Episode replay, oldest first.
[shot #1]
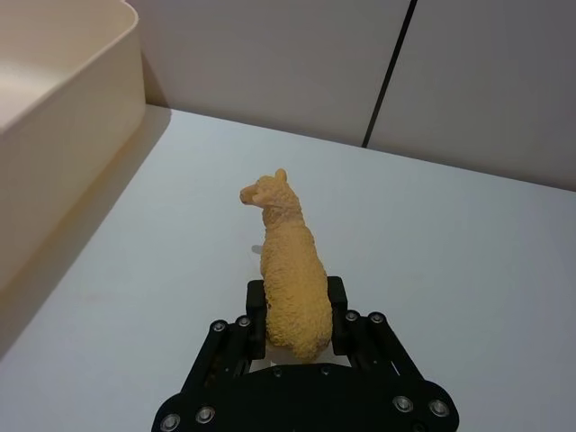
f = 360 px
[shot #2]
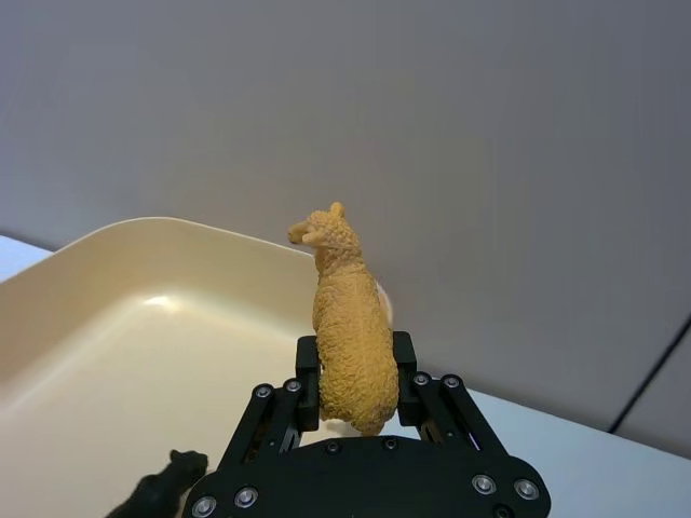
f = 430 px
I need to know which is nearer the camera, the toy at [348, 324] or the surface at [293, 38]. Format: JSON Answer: {"estimate": "toy at [348, 324]"}
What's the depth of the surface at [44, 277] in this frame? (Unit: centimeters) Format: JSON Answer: {"estimate_cm": 28.8}
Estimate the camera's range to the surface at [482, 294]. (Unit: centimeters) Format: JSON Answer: {"estimate_cm": 26.8}
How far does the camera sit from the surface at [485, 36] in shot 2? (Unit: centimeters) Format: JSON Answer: {"estimate_cm": 18.9}
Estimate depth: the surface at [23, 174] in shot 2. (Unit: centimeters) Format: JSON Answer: {"estimate_cm": 39.7}
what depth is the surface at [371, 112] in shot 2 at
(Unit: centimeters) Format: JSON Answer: {"estimate_cm": 23.0}
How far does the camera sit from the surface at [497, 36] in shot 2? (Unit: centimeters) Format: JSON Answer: {"estimate_cm": 18.7}
